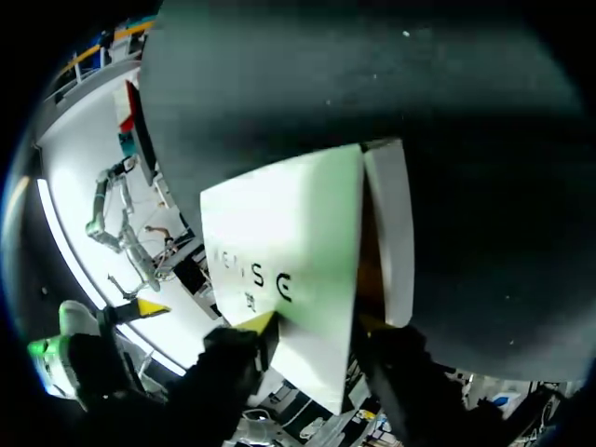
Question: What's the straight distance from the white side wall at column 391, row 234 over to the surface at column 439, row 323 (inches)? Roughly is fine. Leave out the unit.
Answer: 5

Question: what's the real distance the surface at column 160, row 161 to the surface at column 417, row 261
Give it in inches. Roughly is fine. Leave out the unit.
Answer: 28

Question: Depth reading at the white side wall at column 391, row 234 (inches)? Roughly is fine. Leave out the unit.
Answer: 3

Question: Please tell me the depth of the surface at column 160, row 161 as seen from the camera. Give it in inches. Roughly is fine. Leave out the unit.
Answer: 18

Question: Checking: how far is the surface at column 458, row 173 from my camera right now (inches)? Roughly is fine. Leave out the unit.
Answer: 3

